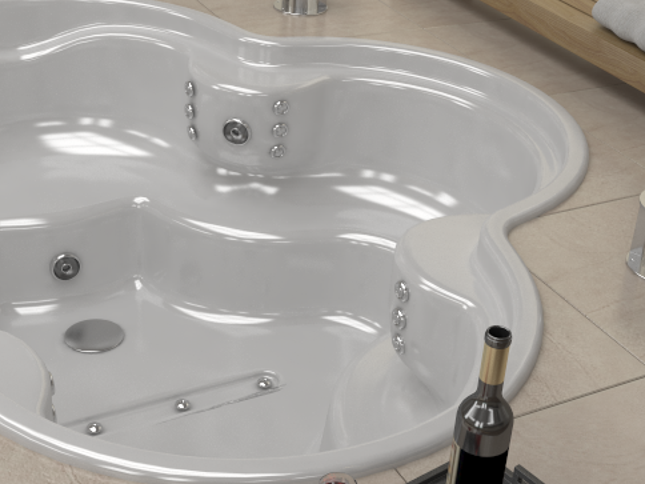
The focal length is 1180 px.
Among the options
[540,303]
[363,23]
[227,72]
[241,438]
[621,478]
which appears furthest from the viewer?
[363,23]

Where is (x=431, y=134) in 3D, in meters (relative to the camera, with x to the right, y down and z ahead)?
(0.28, -0.28, 3.01)

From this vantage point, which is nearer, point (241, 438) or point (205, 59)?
point (241, 438)

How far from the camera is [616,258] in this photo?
2.18 m

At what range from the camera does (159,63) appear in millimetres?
3163

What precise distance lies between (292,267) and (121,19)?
0.83m

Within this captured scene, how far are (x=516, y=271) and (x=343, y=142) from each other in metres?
1.11

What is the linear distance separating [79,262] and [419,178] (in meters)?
0.90

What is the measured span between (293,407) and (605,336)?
3.31ft

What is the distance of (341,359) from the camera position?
116 inches

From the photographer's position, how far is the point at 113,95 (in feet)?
10.7

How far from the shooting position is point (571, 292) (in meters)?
2.06

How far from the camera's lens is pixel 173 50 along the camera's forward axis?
123 inches

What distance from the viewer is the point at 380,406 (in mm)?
2382

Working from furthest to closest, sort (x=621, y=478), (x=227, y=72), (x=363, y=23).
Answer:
(x=363, y=23)
(x=227, y=72)
(x=621, y=478)

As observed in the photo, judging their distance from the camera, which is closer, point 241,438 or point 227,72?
point 241,438

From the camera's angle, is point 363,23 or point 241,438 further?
point 363,23

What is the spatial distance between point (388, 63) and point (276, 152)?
1.22ft

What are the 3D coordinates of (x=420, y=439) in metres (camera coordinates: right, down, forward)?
(0.14, 0.28, 1.65)

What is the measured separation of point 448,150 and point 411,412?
89cm

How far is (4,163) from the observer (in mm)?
3189

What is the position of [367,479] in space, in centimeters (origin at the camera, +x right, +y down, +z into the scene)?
(6, 32, 160)

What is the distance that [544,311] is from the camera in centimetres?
200
